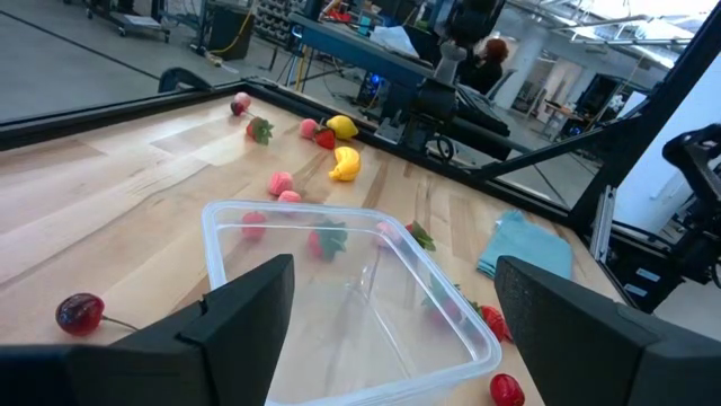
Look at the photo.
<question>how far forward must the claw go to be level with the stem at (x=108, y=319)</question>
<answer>~106 mm.</answer>
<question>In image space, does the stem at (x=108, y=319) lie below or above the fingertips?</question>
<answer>Below.</answer>
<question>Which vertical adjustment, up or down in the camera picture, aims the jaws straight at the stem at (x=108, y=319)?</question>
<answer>Down.</answer>
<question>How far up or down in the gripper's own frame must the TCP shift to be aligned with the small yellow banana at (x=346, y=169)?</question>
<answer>79 mm down.</answer>
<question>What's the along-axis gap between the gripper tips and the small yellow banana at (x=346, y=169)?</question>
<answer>~438 mm.</answer>
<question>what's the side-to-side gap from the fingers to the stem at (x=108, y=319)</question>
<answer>182 mm left.</answer>
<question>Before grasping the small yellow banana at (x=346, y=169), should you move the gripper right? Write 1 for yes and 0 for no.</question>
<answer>0</answer>
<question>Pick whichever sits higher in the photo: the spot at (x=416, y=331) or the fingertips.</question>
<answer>The fingertips.</answer>
